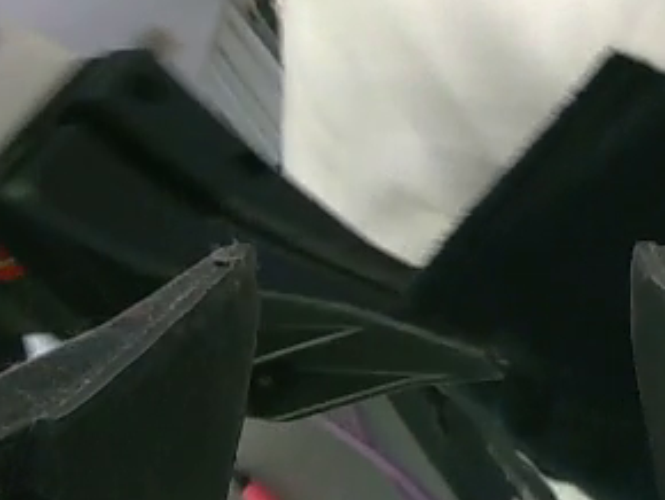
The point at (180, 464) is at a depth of 11.5 cm.
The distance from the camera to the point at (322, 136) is 42.3 cm.
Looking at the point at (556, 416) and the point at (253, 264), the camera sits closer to the point at (253, 264).
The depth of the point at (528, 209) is 22.6 cm.
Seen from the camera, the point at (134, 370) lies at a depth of 10.0 cm.
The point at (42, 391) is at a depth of 9.4 cm.
